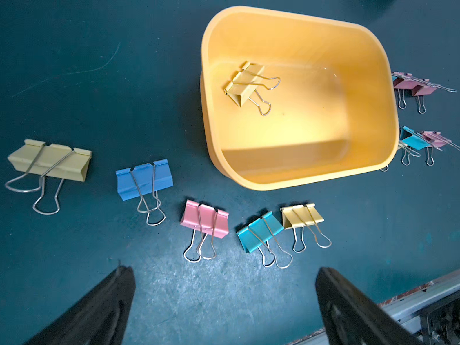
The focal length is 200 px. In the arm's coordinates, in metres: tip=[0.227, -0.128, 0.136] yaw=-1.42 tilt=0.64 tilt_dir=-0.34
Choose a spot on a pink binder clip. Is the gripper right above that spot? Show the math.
Pink binder clip: at (206, 220)
Going straight down, the gripper lands at: (187, 228)
Offset right in the picture: about 0.018 m
Offset up in the picture: about 0.008 m
Picture right, in the arm's axes = (cos(yaw), sin(yaw)) = (cos(-1.42), sin(-1.42)) = (0.150, -0.989)
Picture up, in the arm's axes = (-sin(yaw), cos(yaw)) = (0.989, 0.150)
Move = offset right * picture right + offset up * picture up = 0.018 * (0.150, -0.989) + 0.008 * (0.989, 0.150) = (0.011, -0.017) m
Target = tip + move = (0.227, -0.128) + (0.011, -0.017) = (0.238, -0.145) m
Distance to move = sqrt(0.011^2 + (-0.017)^2) = 0.02025 m
Lined up (within 0.02 m)? 0.02025 >= 0.02, so no
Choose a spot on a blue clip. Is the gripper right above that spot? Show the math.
Blue clip: at (142, 172)
Going straight down, the gripper lands at: (187, 228)
Offset right in the picture: about -0.046 m
Offset up in the picture: about 0.056 m
Picture right, in the arm's axes = (cos(yaw), sin(yaw)) = (cos(-1.42), sin(-1.42)) = (0.150, -0.989)
Picture up, in the arm's axes = (-sin(yaw), cos(yaw)) = (0.989, 0.150)
Move = offset right * picture right + offset up * picture up = -0.046 * (0.150, -0.989) + 0.056 * (0.989, 0.150) = (0.048, 0.054) m
Target = tip + move = (0.227, -0.128) + (0.048, 0.054) = (0.275, -0.074) m
Distance to move = sqrt(0.048^2 + 0.054^2) = 0.072 m
Lined up (within 0.02 m)? 0.072 >= 0.02, so no
